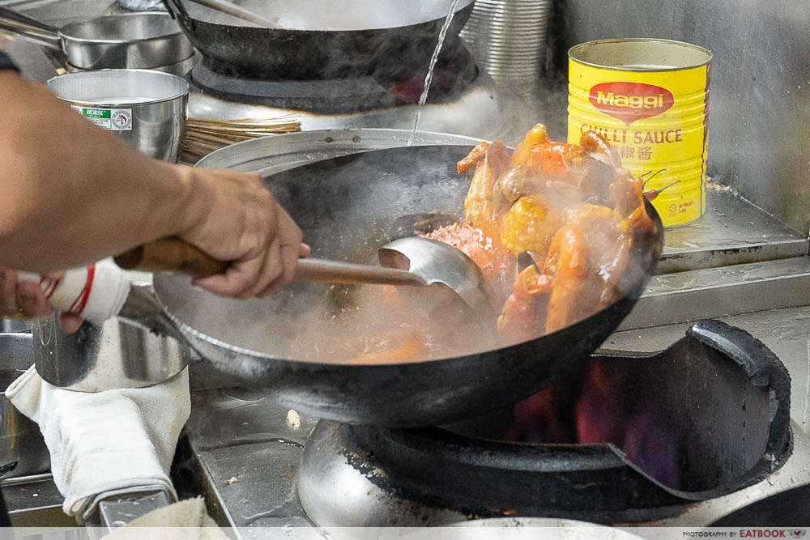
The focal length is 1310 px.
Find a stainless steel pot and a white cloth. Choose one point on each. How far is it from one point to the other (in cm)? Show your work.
Stainless steel pot: pixel (104, 356), depth ≈ 129.3 cm
White cloth: pixel (104, 434), depth ≈ 123.3 cm
Gap across the image ≈ 7.0 cm
Depth gap = 129.3 − 123.3 = 6.0 cm
Distance = √(gap across the image² + depth gap²) = √(7.0² + 6.0²) = 9.2 cm
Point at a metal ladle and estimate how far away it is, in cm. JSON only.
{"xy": [394, 259], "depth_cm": 122.2}
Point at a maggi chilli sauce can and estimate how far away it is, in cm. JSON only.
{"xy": [647, 115], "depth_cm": 146.0}
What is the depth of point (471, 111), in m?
1.778
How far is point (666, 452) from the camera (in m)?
1.233
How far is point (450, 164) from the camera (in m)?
1.333
